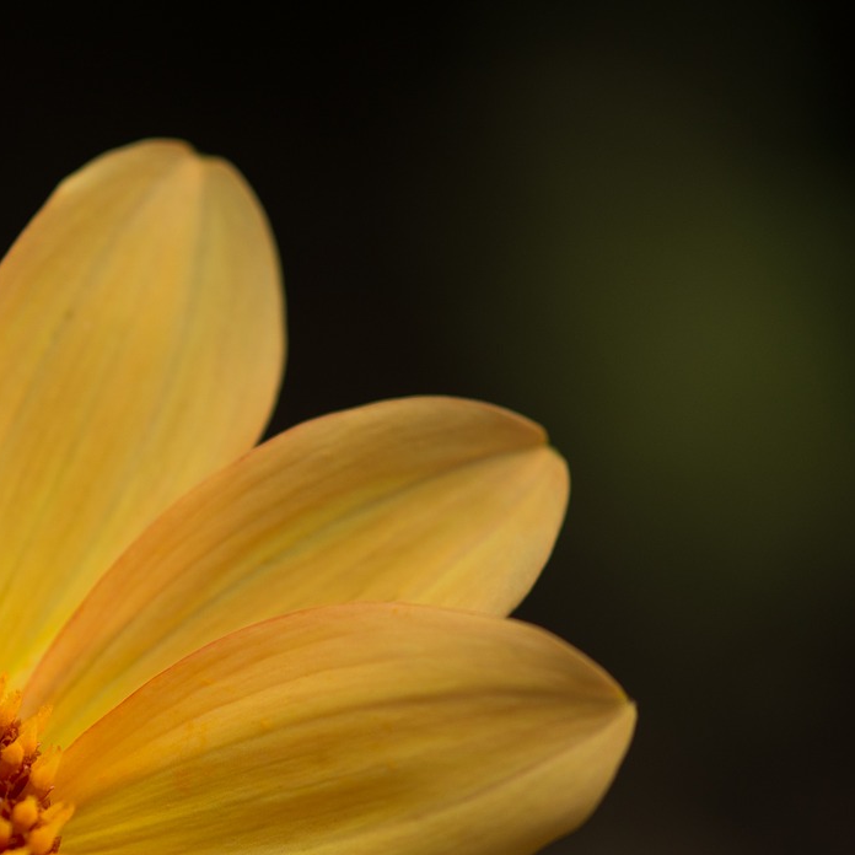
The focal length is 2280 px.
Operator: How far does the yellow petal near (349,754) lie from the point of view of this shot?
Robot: Approximately 0.125 m
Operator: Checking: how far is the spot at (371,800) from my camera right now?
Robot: Approximately 0.125 m
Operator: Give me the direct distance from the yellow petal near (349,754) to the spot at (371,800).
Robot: Approximately 0.003 m
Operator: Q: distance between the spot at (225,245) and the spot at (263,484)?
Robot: Approximately 0.019 m
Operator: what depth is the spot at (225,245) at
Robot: Approximately 0.143 m
